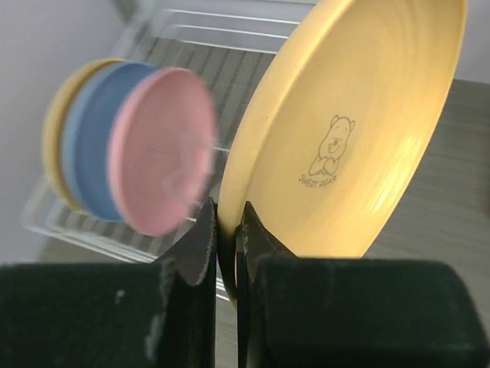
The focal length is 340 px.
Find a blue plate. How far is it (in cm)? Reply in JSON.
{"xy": [93, 112], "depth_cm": 35.9}
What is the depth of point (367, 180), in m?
0.234
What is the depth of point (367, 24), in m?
0.152
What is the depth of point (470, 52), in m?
0.439
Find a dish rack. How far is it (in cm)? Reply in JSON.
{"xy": [207, 31], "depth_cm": 56.4}
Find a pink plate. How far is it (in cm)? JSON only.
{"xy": [161, 158], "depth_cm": 40.5}
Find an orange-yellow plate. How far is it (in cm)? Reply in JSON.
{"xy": [342, 114], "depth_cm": 18.3}
